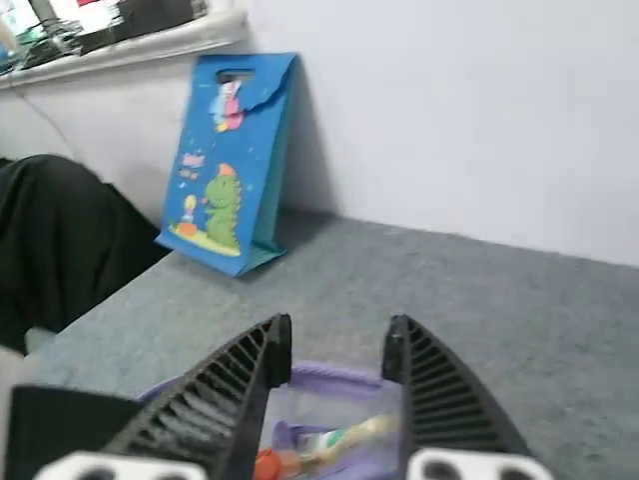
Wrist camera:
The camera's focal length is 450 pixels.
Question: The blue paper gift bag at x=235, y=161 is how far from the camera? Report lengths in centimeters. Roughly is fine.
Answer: The blue paper gift bag at x=235, y=161 sits about 56 centimeters away.

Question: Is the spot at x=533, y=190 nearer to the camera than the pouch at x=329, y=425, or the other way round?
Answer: It's the pouch at x=329, y=425.

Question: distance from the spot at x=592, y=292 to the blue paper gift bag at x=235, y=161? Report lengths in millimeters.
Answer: 411 millimeters or so.

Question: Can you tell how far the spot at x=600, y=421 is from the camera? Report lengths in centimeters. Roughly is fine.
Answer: I'd say 30 centimeters.

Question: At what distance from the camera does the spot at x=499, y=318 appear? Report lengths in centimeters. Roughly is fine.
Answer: I'd say 40 centimeters.

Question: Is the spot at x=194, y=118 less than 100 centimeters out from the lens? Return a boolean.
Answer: true

